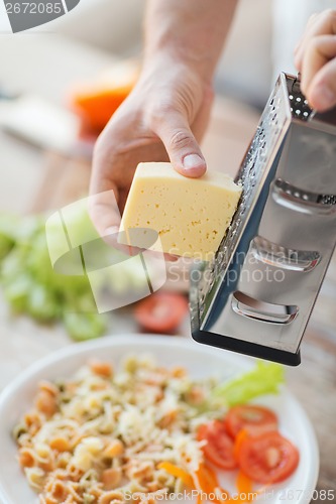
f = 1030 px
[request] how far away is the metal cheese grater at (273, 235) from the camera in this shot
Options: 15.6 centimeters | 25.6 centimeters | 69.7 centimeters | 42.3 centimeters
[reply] 69.7 centimeters
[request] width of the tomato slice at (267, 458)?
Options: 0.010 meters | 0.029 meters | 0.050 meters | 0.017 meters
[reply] 0.050 meters
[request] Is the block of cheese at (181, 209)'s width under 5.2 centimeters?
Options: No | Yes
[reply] No
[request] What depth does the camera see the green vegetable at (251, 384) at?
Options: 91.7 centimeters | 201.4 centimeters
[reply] 91.7 centimeters
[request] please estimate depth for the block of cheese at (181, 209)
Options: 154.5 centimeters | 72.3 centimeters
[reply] 72.3 centimeters
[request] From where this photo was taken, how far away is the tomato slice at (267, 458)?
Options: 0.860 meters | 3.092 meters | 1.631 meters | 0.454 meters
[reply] 0.860 meters
